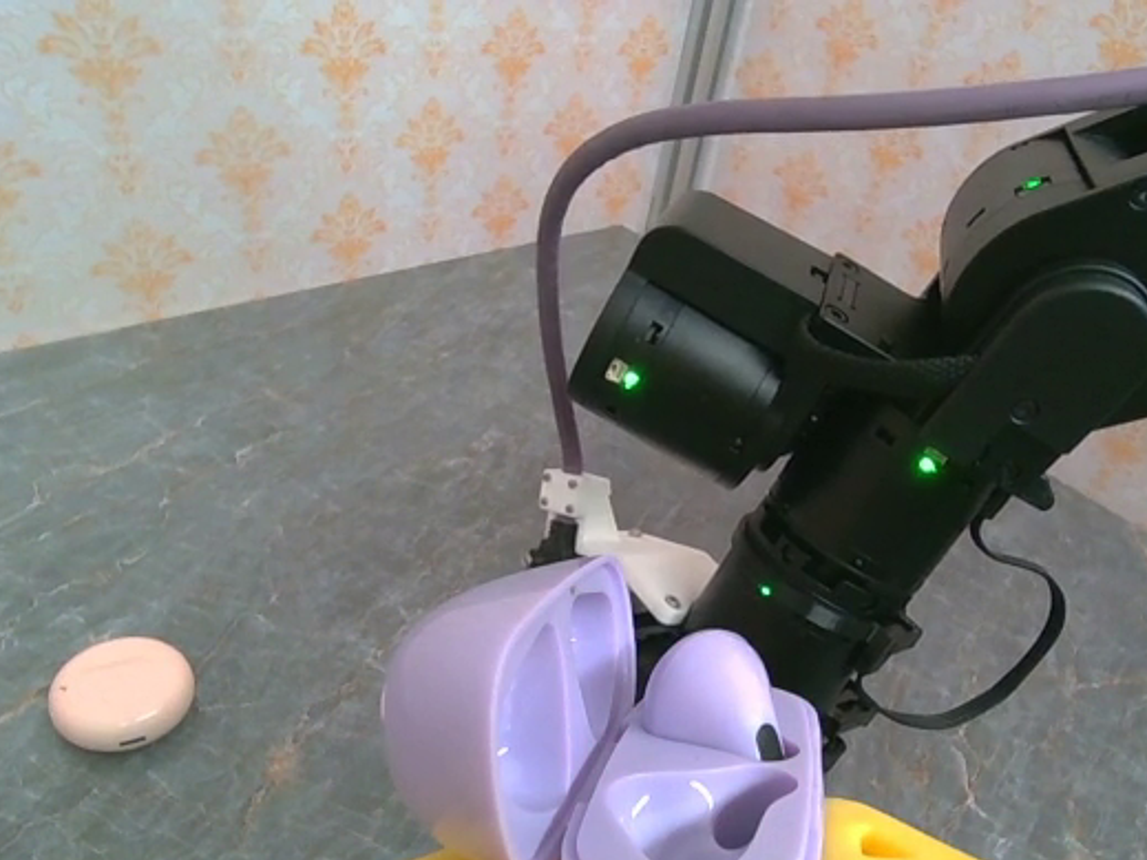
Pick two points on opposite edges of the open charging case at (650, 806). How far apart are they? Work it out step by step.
Actual span: about 3.3 cm
Opposite edges: (415, 811), (820, 804)
Span in the image = sqrt((820 - 415)^2 + (811 - 804)^2) = 405 px
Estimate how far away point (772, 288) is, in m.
0.23
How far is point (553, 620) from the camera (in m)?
0.08
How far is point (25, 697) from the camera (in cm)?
34.7
